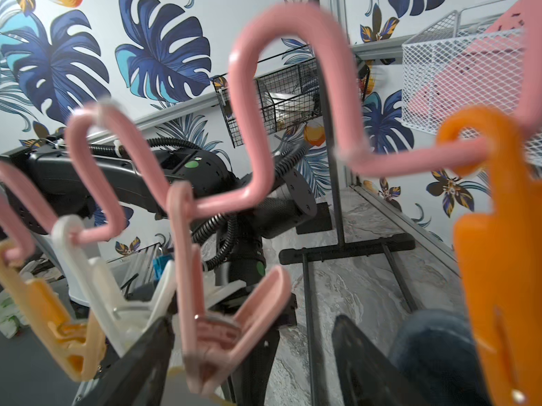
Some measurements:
- the spot at pixel (430,207) observed depth (m): 0.59
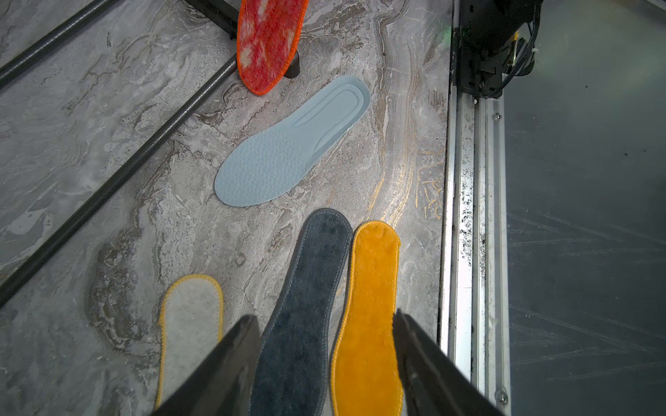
- the orange insole located at (368,305) observed depth (m): 0.27
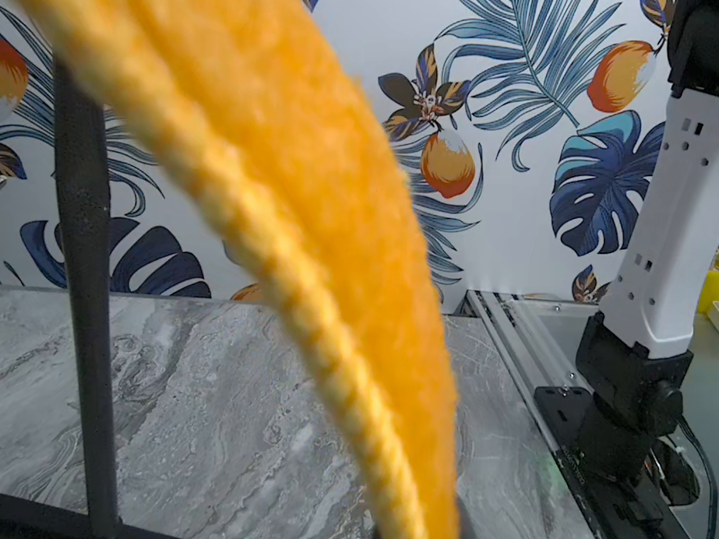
- the spot at pixel (29,375) observed depth (m): 0.52
